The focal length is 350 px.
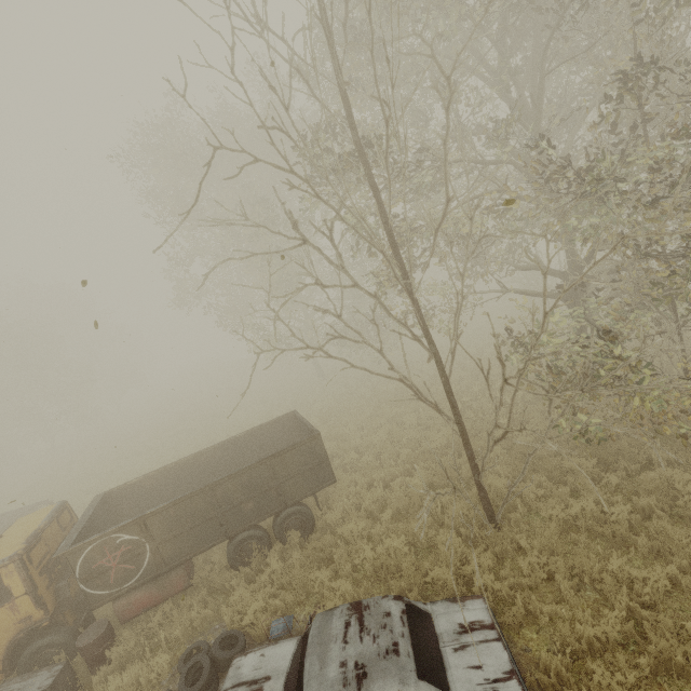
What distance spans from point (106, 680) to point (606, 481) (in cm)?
1091

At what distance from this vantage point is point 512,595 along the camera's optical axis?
19.4ft

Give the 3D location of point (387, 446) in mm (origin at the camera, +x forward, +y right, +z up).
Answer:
(11523, 1386, -3367)

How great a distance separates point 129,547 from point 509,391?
12331 millimetres

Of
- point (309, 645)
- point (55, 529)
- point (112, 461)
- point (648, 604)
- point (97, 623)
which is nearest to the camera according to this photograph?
point (309, 645)

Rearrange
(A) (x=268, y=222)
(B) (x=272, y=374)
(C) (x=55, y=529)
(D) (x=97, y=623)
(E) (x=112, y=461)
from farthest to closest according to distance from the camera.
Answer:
(B) (x=272, y=374) → (E) (x=112, y=461) → (A) (x=268, y=222) → (C) (x=55, y=529) → (D) (x=97, y=623)

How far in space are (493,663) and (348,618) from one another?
1980 millimetres

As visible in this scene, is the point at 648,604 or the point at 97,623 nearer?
the point at 648,604

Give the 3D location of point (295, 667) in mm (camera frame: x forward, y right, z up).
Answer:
(5156, -749, -4810)

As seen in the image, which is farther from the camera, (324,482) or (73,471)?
(73,471)

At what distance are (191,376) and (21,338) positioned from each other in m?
20.0

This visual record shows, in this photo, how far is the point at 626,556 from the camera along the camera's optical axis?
6012mm

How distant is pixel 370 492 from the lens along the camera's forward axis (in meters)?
9.80

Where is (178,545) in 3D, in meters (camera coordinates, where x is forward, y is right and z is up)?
(7.88, -3.80, -4.57)

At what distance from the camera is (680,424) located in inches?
258

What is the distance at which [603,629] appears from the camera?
4.80m

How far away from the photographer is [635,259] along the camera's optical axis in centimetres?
713

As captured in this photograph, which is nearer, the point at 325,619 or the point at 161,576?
the point at 325,619

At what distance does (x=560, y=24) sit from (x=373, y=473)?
40.3 ft

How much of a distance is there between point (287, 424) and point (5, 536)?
23.3 feet

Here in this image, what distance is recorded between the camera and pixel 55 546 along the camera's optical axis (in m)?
8.04

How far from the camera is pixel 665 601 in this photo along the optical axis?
5.22m
